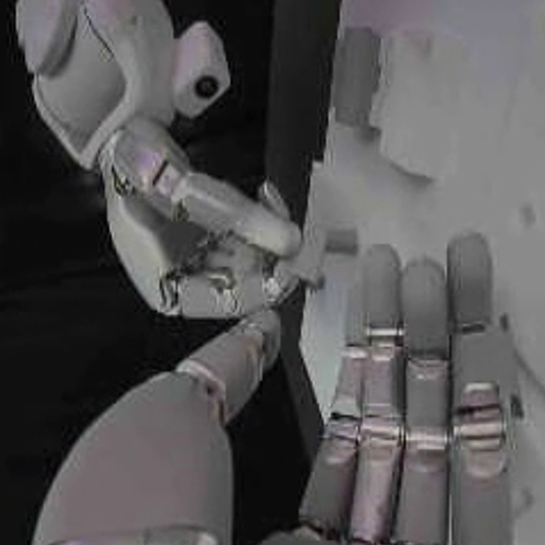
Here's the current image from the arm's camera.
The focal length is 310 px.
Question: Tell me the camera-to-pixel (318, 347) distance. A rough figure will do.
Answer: 35 cm

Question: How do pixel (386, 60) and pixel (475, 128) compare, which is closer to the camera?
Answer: Pixel (475, 128)

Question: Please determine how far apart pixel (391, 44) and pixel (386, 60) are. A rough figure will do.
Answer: 1 cm

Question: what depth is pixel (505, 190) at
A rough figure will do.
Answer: 11 cm

